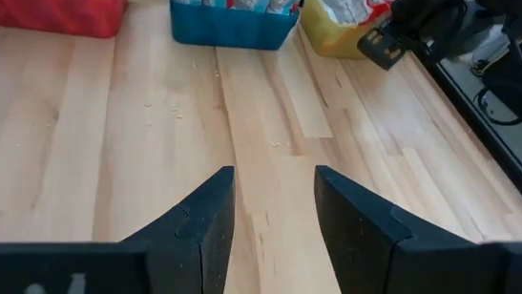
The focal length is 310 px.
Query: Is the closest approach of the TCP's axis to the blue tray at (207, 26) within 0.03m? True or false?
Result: False
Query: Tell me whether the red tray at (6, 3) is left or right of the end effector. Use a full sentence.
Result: Compared with the jaws, the red tray at (6, 3) is off to the left.
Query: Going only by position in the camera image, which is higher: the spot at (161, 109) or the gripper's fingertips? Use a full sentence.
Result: In the camera image, the spot at (161, 109) appears higher than the gripper's fingertips.
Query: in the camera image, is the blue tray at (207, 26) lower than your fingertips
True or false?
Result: False.
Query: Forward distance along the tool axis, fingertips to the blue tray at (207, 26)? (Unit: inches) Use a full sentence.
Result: Depth-wise, along the approach, the blue tray at (207, 26) lies in front of the fingers by 14in.
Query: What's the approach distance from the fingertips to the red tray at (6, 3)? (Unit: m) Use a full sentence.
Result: In the pointing direction, the distance still to close between the jaws and the red tray at (6, 3) is 0.29m.
